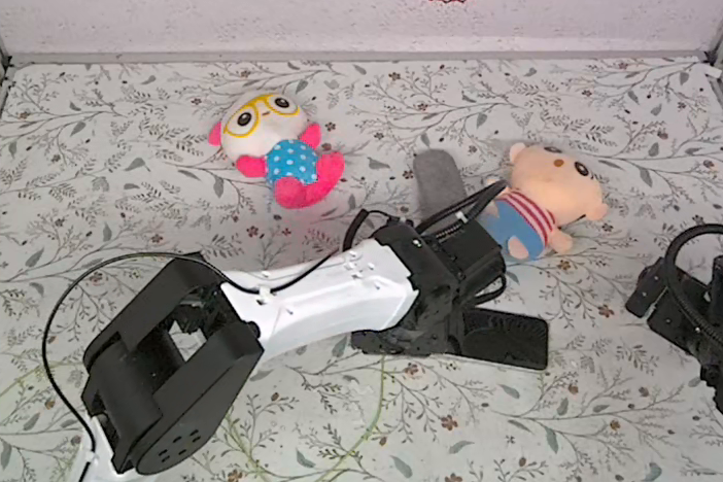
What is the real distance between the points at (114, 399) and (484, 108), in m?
0.79
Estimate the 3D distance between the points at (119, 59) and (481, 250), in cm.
76.5
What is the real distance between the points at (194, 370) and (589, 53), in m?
0.98
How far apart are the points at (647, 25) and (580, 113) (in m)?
0.21
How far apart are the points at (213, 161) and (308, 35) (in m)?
0.28
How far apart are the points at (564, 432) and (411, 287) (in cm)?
37.6
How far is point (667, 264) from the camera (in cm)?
77.8
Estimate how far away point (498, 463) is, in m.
0.84
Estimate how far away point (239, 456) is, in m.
0.84
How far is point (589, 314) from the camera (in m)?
0.95
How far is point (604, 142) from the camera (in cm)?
113.5
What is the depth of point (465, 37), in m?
1.26
